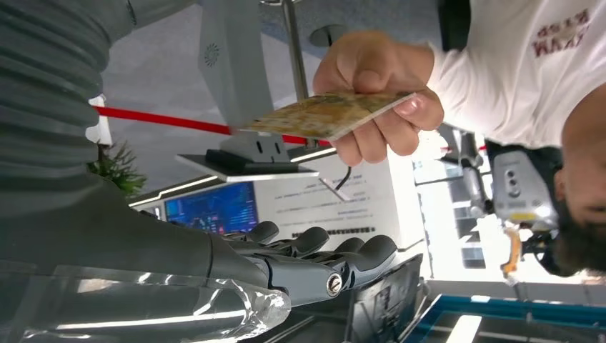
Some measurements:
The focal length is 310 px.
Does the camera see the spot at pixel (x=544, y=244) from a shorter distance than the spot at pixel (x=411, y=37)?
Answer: Yes
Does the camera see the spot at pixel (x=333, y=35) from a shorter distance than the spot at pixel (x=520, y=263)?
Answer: No
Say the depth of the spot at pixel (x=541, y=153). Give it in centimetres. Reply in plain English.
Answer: It's 132 cm away.
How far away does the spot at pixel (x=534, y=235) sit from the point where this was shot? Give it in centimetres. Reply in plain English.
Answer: It's 140 cm away.
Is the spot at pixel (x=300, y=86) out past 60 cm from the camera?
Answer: Yes
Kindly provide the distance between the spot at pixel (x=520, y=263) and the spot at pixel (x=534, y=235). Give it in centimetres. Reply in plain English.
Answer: That's roughly 14 cm.
